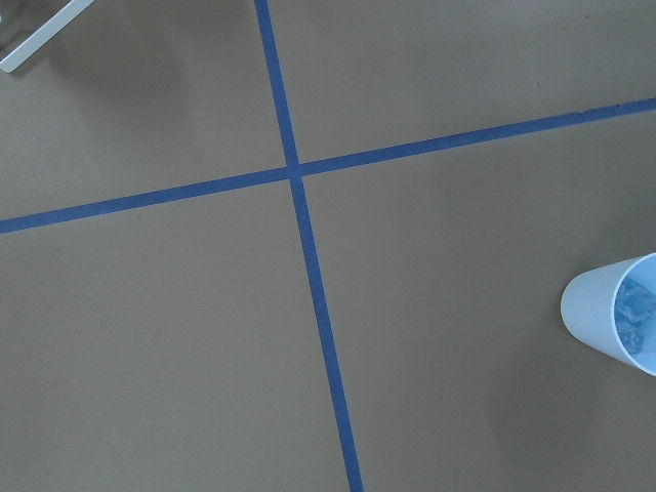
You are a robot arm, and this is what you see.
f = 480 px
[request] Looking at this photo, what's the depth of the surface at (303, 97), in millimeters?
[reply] Depth: 373 mm.
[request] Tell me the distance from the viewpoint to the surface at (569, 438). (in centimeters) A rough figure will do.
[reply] 36 cm from the camera.
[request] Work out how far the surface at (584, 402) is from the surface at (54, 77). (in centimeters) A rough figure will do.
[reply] I get 48 cm.
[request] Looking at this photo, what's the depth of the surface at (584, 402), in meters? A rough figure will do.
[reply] Close to 0.37 m.
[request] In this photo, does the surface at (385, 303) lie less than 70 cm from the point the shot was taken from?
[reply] Yes.
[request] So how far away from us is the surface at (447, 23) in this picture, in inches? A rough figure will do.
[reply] The depth is 15 in.
